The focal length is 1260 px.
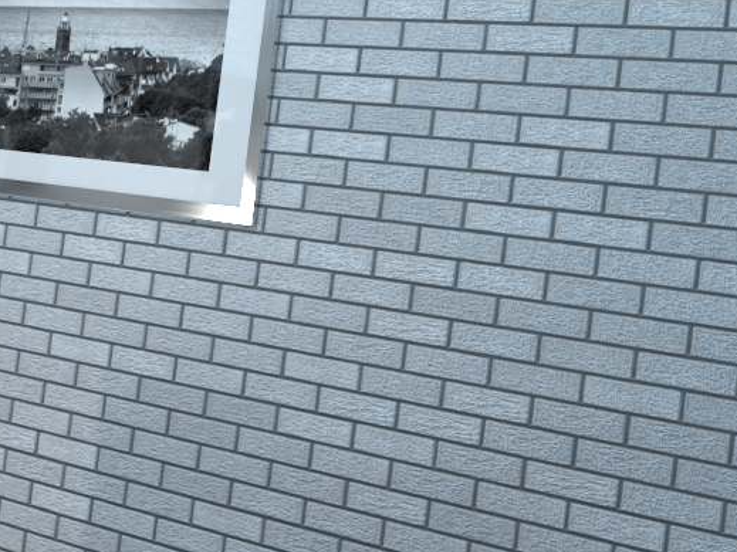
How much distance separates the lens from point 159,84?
11.5 ft

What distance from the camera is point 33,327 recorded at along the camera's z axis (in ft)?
12.4

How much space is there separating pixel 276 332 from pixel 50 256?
2.75 feet

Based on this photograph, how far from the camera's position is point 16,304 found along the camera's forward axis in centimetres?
380

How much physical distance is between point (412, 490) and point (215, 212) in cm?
92

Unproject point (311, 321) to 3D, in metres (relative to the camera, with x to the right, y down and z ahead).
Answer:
(-0.14, 0.11, 3.24)

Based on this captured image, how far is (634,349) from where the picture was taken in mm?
2771

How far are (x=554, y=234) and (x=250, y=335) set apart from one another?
35.5 inches

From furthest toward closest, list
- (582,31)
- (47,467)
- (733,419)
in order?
(47,467), (582,31), (733,419)

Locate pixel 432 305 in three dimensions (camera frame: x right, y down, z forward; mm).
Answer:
(155, 72, 3050)

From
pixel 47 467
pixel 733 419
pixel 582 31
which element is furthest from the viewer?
pixel 47 467

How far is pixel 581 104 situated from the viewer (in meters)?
2.85

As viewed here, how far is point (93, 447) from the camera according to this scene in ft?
11.9

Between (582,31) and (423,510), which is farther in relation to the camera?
(423,510)

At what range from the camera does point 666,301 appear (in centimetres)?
273

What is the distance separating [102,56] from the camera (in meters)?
3.63

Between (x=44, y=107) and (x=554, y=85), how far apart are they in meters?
1.63

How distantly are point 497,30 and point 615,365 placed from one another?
843mm

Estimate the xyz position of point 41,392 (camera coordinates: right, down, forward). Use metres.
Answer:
(-0.94, 0.33, 3.74)

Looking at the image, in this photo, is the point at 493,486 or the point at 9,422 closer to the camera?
the point at 493,486

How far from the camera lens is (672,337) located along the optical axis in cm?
272

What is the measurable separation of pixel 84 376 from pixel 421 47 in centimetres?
138

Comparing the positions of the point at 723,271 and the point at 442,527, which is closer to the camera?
the point at 723,271
